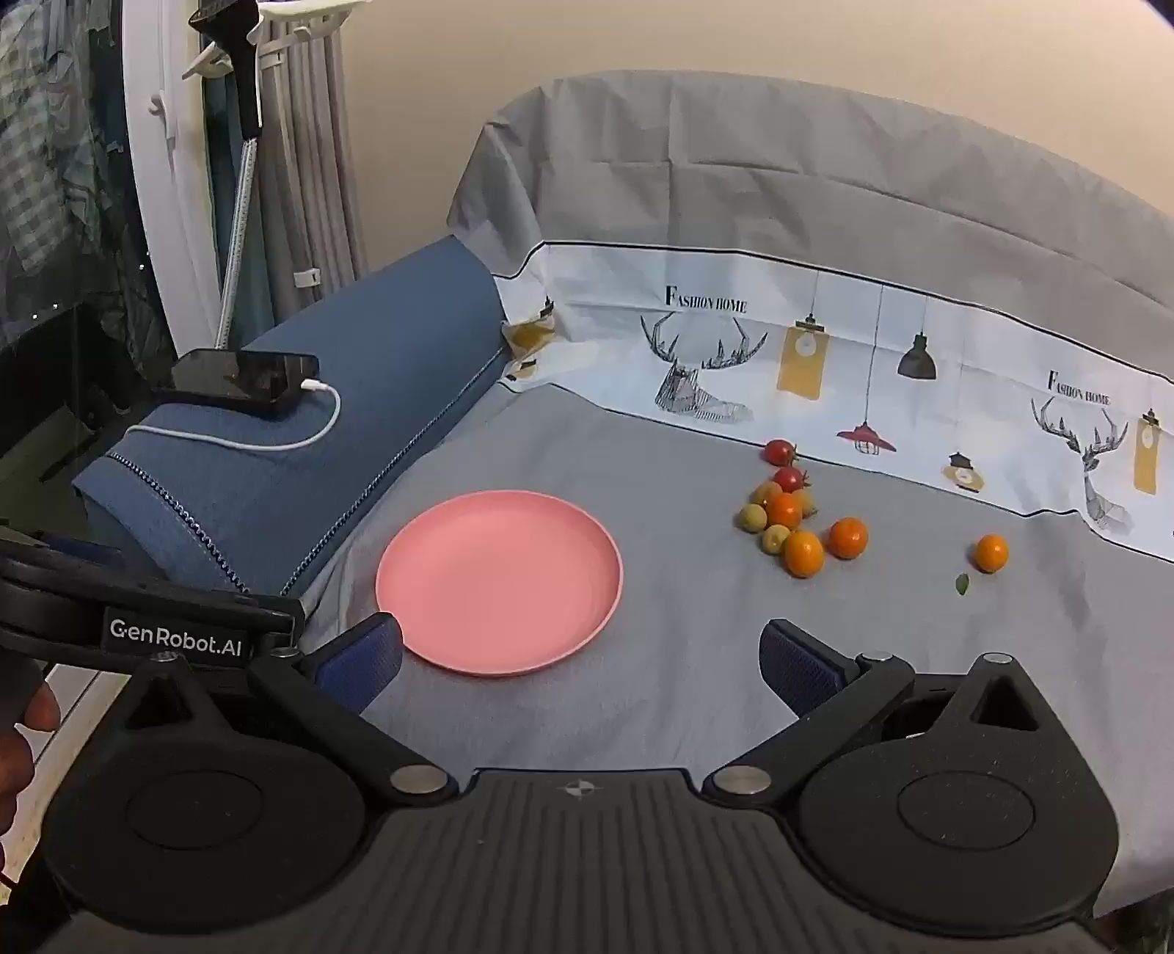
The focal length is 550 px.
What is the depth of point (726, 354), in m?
0.722
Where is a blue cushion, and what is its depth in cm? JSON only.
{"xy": [352, 440], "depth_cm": 46.0}
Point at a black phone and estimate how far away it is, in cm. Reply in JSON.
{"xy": [238, 375], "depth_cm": 39.7}
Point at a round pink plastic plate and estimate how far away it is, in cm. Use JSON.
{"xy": [498, 583], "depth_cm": 44.7}
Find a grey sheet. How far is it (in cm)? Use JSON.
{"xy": [698, 698], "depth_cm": 37.2}
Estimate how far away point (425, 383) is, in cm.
56.8
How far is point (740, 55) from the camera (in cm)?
63.3
